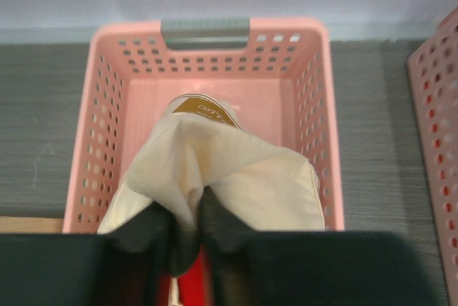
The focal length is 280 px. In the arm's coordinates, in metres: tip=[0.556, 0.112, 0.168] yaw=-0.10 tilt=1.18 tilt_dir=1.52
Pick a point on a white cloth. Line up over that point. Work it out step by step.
White cloth: pixel (198, 153)
Going straight down, the gripper lands at: (186, 189)
Offset right in the image ~ 0.009 m
Offset up in the image ~ 0.010 m
Image right, in the arm's axes = (cos(yaw), sin(yaw)) = (cos(-0.10), sin(-0.10)) = (0.995, -0.100)
Image up, in the arm's axes = (-sin(yaw), cos(yaw)) = (0.100, 0.995)
Move = offset right * image right + offset up * image up = 0.009 * (0.995, -0.100) + 0.010 * (0.100, 0.995) = (0.010, 0.009) m
Target = tip + move = (0.556, 0.112) + (0.010, 0.009) = (0.566, 0.121) m
Length of the move = sqrt(0.010**2 + 0.009**2) = 0.013 m
Lined up before moving (within 0.02 m)? 0.013 < 0.02, so yes
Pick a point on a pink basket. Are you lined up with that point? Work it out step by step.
Pink basket: pixel (269, 76)
Going straight down, the gripper lands at: (186, 189)
Offset right in the image ~ 0.077 m
Offset up in the image ~ 0.147 m
Image right, in the arm's axes = (cos(yaw), sin(yaw)) = (cos(-0.10), sin(-0.10)) = (0.995, -0.100)
Image up, in the arm's axes = (-sin(yaw), cos(yaw)) = (0.100, 0.995)
Move = offset right * image right + offset up * image up = 0.077 * (0.995, -0.100) + 0.147 * (0.100, 0.995) = (0.091, 0.139) m
Target = tip + move = (0.556, 0.112) + (0.091, 0.139) = (0.647, 0.251) m
Length of the move = sqrt(0.091**2 + 0.139**2) = 0.166 m
Lined up (within 0.02 m)? 0.166 >= 0.02, so no
